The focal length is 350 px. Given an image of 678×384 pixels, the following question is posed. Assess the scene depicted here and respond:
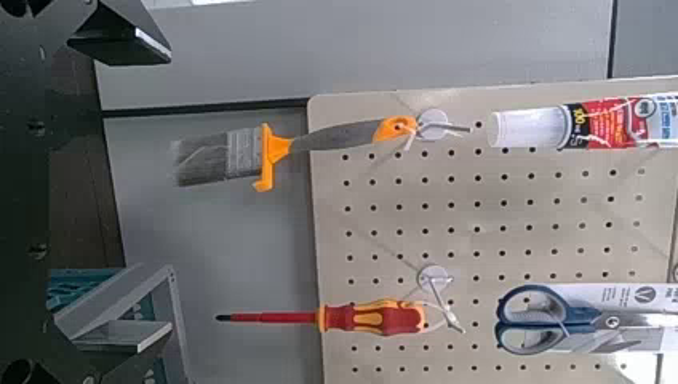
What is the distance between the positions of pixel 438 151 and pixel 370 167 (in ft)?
0.251

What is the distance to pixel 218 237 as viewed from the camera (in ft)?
1.443

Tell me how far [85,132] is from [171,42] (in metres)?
0.147

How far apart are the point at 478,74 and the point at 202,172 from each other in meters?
0.315

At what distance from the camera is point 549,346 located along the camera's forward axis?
0.320 meters

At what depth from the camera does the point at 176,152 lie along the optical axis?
1.155 feet

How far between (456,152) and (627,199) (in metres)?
0.193

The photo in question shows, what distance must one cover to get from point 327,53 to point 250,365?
0.413 m

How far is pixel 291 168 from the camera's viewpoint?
41.8 centimetres

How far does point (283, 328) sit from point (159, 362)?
0.573 ft

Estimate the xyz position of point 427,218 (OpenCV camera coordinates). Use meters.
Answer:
(0.097, 0.025, 0.390)

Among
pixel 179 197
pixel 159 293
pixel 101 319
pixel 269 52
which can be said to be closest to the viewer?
pixel 101 319

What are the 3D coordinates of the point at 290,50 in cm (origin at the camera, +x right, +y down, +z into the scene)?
(-5.8, -16.6, 39.4)

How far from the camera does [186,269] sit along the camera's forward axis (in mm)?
450

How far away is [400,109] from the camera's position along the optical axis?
0.373 meters

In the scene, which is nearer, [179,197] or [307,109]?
[307,109]

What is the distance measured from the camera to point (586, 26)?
0.375 m

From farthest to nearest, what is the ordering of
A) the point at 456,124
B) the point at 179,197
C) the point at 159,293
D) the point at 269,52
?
the point at 179,197
the point at 269,52
the point at 456,124
the point at 159,293

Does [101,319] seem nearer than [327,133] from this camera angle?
Yes

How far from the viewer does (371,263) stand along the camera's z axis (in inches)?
15.86

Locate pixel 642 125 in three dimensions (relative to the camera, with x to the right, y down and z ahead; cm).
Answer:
(23.7, -5.6, 27.1)

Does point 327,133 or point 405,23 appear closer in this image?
point 327,133

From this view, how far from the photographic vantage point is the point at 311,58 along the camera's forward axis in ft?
1.293
